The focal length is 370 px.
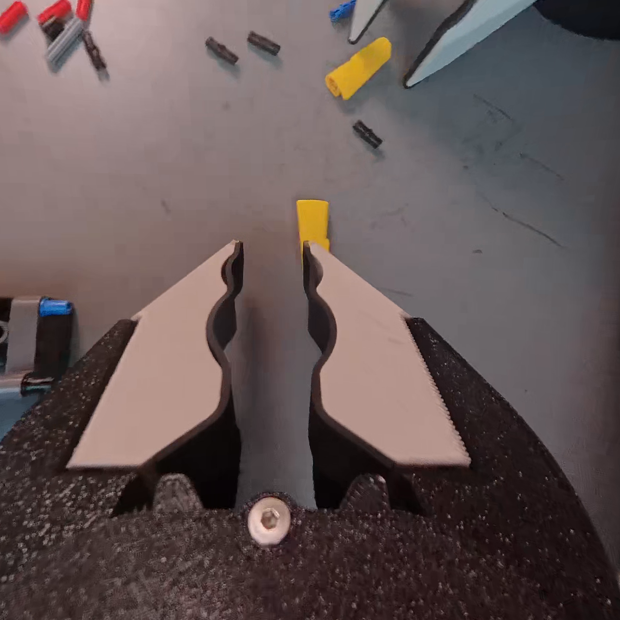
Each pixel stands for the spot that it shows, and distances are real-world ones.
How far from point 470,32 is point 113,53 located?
15.8cm

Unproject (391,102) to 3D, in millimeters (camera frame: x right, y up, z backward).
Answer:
(41, 109, -189)

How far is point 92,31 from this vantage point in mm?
150

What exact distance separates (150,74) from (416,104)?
0.437 ft

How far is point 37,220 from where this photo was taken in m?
0.142

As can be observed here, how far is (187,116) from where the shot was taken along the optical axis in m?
0.160

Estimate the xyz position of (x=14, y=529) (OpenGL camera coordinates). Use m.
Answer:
(-0.043, -0.032, -0.053)

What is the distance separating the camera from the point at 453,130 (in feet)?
0.649

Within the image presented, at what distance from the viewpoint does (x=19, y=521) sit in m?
0.054

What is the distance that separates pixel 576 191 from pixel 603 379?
10.2 centimetres

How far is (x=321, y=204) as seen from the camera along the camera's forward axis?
0.553ft

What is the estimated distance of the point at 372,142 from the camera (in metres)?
0.181

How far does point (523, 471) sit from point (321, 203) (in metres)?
0.130

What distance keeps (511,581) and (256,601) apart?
0.032 metres

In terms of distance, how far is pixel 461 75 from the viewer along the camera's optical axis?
0.660 feet

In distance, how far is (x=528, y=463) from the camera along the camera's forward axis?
69mm

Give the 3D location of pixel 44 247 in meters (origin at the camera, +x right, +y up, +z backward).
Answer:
(-0.110, 0.027, -0.143)
